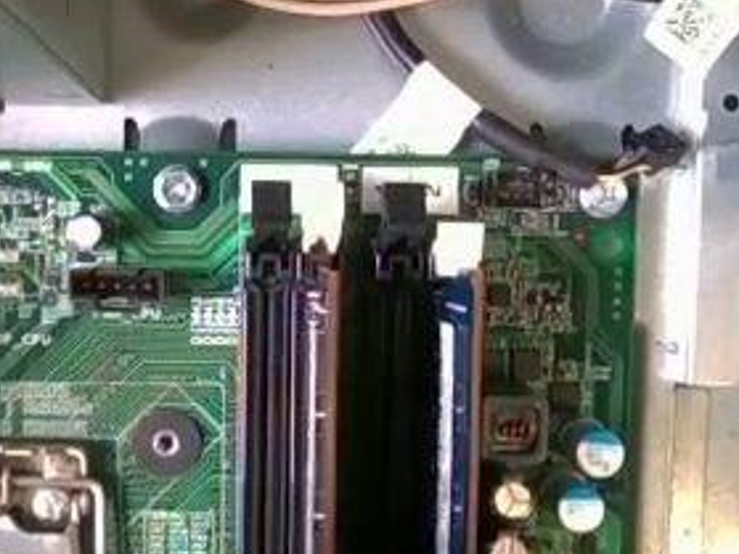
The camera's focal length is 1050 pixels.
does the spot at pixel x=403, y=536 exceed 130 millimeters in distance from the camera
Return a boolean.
true
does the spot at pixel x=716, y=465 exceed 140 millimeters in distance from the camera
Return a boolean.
true
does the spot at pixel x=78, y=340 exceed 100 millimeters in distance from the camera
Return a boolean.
true
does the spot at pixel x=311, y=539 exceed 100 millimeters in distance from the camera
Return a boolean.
true
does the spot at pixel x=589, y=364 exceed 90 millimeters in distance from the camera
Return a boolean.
true
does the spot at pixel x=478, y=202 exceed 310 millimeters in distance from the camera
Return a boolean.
false
